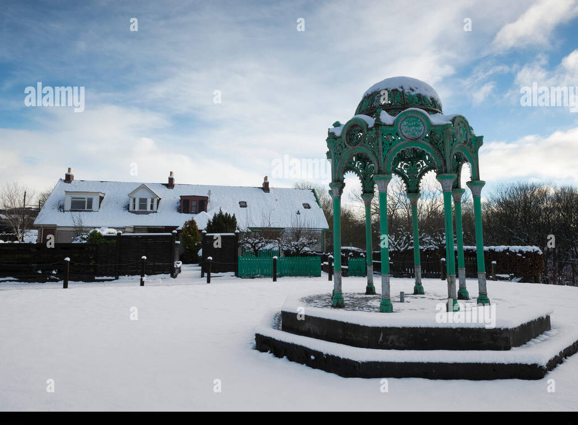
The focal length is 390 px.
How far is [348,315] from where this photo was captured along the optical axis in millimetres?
5966

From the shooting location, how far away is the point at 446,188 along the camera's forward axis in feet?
24.6

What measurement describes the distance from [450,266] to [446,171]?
192 centimetres

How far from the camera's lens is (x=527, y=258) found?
19415 mm

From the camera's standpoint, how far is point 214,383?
16.5ft

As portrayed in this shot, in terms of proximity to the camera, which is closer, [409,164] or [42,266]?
[409,164]

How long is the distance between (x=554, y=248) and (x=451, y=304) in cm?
3042

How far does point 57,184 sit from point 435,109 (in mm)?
35415

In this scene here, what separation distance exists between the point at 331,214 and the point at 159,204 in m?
24.6

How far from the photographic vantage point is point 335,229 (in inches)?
314

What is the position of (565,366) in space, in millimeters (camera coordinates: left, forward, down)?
(-3860, 5462, 2146)

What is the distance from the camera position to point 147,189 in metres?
34.3

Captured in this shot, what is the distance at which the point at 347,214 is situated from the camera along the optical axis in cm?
5566

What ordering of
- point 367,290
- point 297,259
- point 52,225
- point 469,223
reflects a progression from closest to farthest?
1. point 367,290
2. point 297,259
3. point 52,225
4. point 469,223

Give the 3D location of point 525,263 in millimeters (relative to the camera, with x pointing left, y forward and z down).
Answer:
(-11847, 19444, 2527)

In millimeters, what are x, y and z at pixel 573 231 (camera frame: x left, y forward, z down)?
(-24436, 33045, 1615)

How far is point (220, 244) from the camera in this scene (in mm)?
21163

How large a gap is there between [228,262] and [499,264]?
14.2 metres

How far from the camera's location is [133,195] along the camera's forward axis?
113 ft

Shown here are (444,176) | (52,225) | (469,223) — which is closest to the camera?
(444,176)

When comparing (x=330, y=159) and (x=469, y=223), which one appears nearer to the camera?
(x=330, y=159)

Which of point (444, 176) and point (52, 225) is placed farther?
point (52, 225)

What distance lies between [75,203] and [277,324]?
1248 inches
